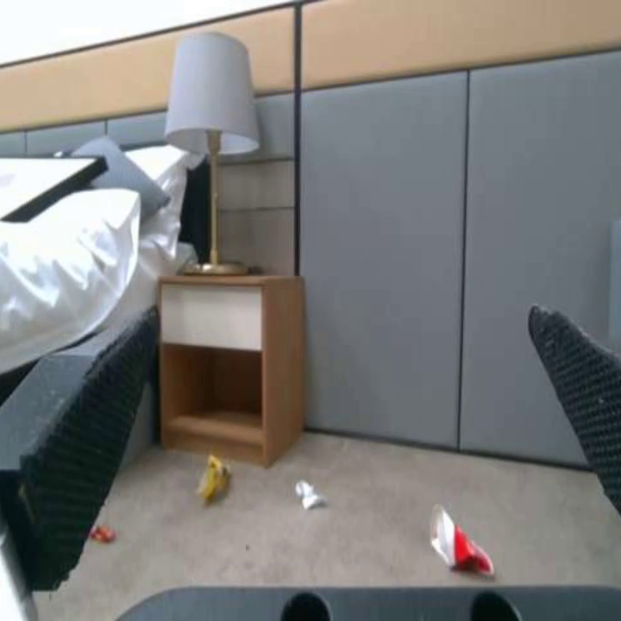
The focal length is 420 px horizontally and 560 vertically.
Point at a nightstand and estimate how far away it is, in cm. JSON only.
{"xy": [229, 367], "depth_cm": 163.2}
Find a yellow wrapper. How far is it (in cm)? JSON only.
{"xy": [214, 478], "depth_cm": 114.7}
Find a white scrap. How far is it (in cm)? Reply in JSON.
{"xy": [309, 493], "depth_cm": 112.9}
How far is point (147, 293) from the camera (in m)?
1.314
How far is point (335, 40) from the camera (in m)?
1.435
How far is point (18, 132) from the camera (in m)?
1.954
